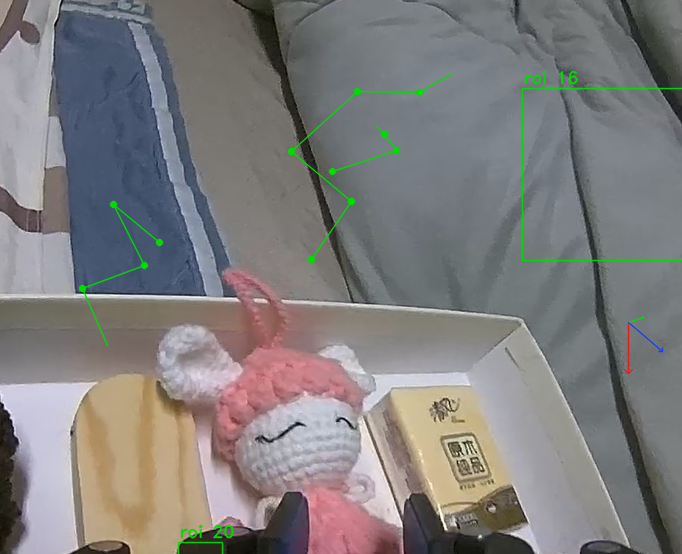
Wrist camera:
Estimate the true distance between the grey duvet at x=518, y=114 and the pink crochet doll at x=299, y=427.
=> 27.8 centimeters
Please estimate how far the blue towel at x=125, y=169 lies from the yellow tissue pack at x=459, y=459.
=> 21.9 centimeters
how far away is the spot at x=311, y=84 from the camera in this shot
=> 41.6 centimeters
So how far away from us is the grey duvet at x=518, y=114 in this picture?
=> 37.3 centimeters
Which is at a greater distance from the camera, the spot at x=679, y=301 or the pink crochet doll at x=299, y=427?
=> The spot at x=679, y=301
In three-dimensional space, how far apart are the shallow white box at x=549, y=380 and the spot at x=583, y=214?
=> 11.1 centimeters
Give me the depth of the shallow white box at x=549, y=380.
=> 28.1 centimeters
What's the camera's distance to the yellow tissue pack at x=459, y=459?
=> 24.2 centimeters
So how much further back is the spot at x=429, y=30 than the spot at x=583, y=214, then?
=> 7.6 centimeters
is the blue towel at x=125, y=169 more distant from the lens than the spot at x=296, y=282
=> No
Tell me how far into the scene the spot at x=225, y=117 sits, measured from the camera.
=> 40.2 centimeters
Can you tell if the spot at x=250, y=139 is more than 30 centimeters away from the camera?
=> Yes
